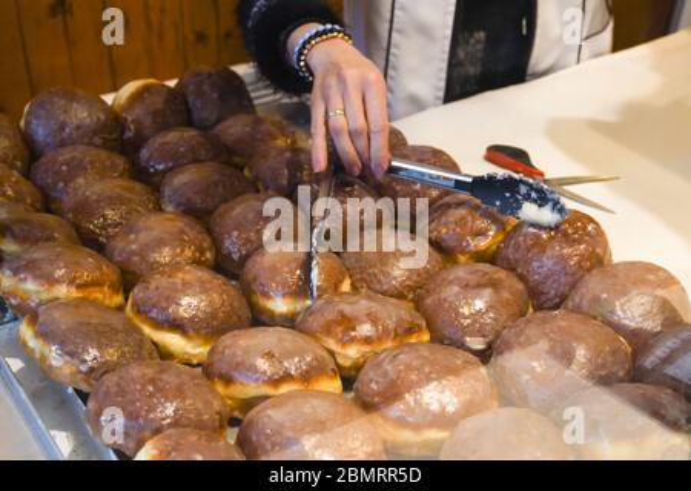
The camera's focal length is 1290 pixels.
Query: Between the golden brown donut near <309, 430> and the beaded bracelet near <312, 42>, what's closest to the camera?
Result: That would be the golden brown donut.
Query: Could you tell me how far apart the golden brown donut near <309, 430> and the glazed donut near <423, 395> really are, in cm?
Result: Estimated: 10 centimeters.
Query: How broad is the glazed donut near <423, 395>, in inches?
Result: Around 4 inches across.
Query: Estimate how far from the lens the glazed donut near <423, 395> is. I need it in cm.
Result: The glazed donut near <423, 395> sits about 92 centimeters away.
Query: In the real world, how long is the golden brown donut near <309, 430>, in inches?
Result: Roughly 4 inches at its longest.
